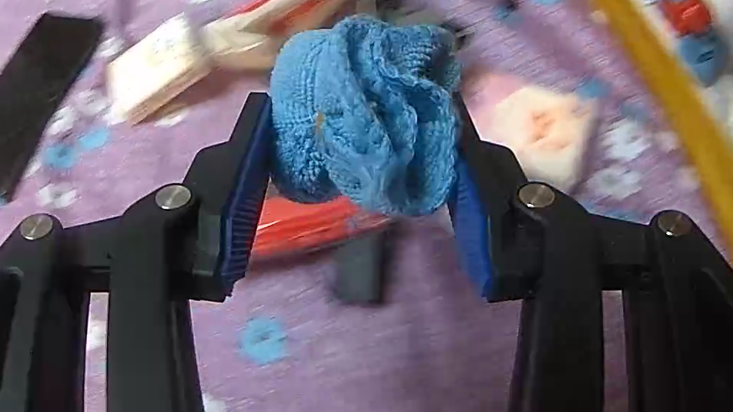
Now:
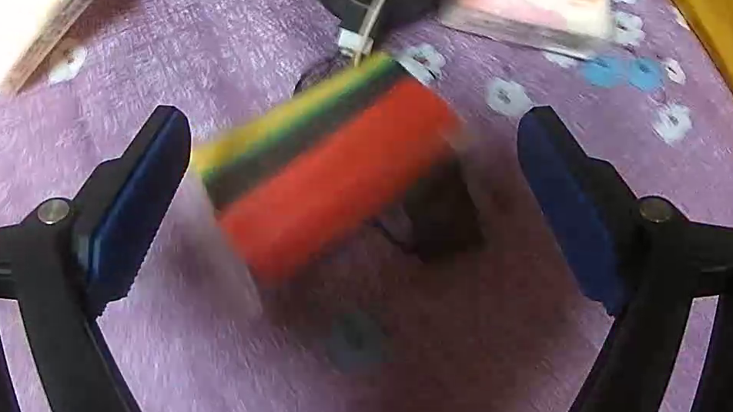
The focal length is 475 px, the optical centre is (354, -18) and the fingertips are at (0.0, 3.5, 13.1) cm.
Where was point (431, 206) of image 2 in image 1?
[355, 257]
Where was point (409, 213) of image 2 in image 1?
[334, 256]
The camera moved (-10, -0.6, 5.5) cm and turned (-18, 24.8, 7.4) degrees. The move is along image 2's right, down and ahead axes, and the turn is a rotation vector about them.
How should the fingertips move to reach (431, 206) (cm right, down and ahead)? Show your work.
Same point in image 1: (355, 257)
Lens distortion: large, but it has little effect on this depth
With the camera's turn undone = (355, 257) rotated by (18, -24.8, -7.4) degrees = (175, 106)
Shift in x = 175 - 431 = -256 px
Pixels from centre = 175 - 354 = -179 px
Depth = (focal length · move right - pixels from centre · move ahead) / shift = (475 · (-10) - (-179) · 5.5) / (-256) = (-4750 - (-984.5)) / (-256) = -3765.5 / (-256) = 14.7 cm
Right of the camera ≈ 2.6 cm
Down from the camera ≈ 7.6 cm
From the fingertips = (right, down, depth) - fingertips = (2.6, 7.6, 14.7) - (0.0, 3.5, 13.1) = (2.6, 4.1, 1.6) cm
Between the fingers? no
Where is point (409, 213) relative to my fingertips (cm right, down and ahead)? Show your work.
Same point in image 1: (334, 256)
Lens distortion: large, but it has little effect on this depth
With the camera's turn undone = (334, 256) rotated by (18, -24.8, -7.4) degrees = (153, 111)
Shift in x = 153 - 409 = -256 px
Pixels from centre = 153 - 354 = -201 px
Depth = (focal length · move right - pixels from centre · move ahead) / shift = (475 · (-10) - (-201) · 5.5) / (-256) = (-4750 - (-1105.5)) / (-256) = -3644.5 / (-256) = 14.2 cm
Right of the camera ≈ 1.8 cm
Down from the camera ≈ 7.6 cm
From the fingertips = (right, down, depth) - fingertips = (1.8, 7.6, 14.2) - (0.0, 3.5, 13.1) = (1.8, 4.1, 1.1) cm
Between the fingers? no
